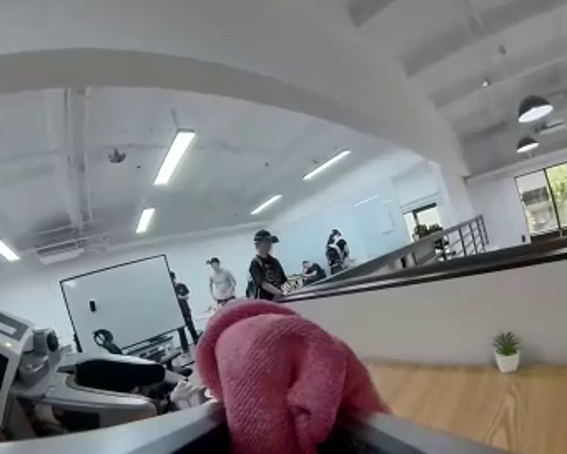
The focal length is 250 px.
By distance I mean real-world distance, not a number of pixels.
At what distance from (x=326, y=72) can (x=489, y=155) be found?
5692 millimetres

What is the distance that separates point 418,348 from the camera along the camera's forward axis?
0.604 meters

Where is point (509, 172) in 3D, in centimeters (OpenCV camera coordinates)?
(527.6, -157.1, 482.4)

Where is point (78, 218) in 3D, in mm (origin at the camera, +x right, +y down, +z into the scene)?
(-4064, -348, 4278)

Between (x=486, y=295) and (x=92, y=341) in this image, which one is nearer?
(x=486, y=295)

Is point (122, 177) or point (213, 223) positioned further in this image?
point (213, 223)

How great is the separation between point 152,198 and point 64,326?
3.278 metres

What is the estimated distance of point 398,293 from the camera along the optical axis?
0.660 m

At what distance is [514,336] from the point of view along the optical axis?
41.6 cm

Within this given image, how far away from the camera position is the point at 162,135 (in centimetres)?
367.9

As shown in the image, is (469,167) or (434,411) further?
(469,167)

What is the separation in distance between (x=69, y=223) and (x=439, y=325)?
243.98 inches

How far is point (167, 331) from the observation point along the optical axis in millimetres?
2468

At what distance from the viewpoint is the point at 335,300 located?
0.838 m

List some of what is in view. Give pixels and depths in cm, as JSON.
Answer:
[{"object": "pink cloth", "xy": [271, 434], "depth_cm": 6.2}]

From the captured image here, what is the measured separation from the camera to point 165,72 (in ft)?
3.560

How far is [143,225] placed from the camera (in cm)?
468.6

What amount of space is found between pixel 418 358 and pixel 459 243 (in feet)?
13.359
